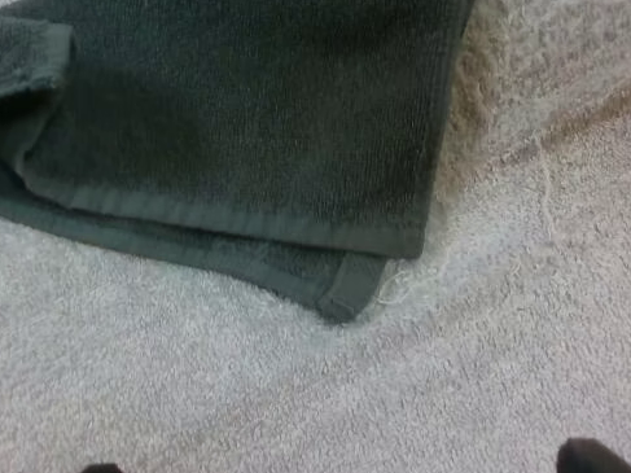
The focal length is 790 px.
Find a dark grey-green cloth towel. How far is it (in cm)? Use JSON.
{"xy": [222, 100], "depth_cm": 34.2}
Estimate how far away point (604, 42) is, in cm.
36.5
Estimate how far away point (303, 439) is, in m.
0.31
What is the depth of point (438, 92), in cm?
34.7
